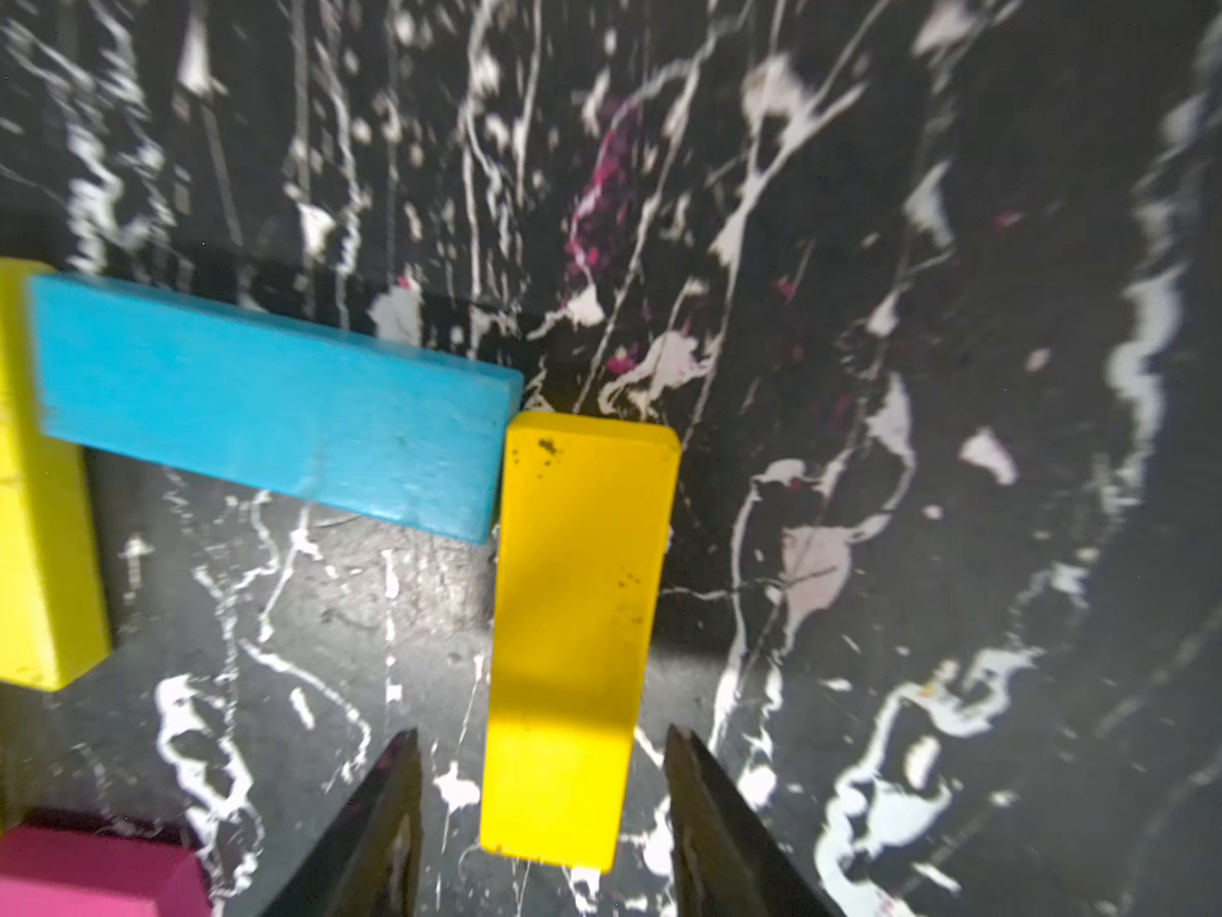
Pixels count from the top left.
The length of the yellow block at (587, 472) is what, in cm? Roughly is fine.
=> Somewhere around 9 cm.
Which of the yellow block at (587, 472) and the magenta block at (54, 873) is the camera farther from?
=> It's the magenta block.
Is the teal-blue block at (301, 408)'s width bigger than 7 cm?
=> Nope.
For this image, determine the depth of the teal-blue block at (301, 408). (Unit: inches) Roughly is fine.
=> Approximately 4 in.
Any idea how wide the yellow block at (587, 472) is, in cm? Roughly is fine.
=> About 3 cm.
